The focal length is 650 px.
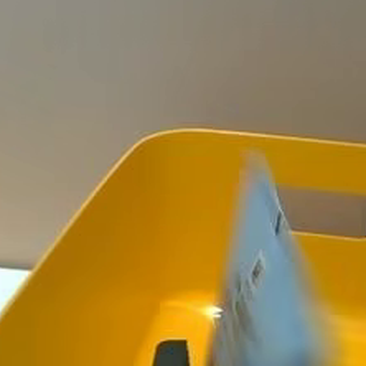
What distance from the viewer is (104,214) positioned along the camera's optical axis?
0.31 metres

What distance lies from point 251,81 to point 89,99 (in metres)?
0.10

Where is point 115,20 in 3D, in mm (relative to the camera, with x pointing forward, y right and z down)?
(371, -35, -88)

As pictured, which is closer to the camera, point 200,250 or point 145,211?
point 145,211

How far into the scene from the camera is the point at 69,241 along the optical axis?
27.5cm

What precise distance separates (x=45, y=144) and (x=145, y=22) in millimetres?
102

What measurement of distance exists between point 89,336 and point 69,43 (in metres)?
0.17

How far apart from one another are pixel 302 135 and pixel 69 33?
0.469 ft

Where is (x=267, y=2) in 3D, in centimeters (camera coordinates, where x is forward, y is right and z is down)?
(35.0, 4.6, -9.6)

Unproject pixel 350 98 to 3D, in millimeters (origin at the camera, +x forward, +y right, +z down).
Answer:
(364, 95, -48)

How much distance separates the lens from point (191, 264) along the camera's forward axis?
0.40 metres

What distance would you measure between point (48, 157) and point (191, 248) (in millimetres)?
106

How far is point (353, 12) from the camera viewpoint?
0.34 meters

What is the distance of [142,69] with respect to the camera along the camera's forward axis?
1.249ft

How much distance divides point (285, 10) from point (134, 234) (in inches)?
5.70

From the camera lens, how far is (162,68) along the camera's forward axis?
1.240 feet

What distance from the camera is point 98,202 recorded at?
30.4cm

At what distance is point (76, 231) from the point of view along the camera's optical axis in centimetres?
28.0

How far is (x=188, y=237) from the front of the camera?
392 mm
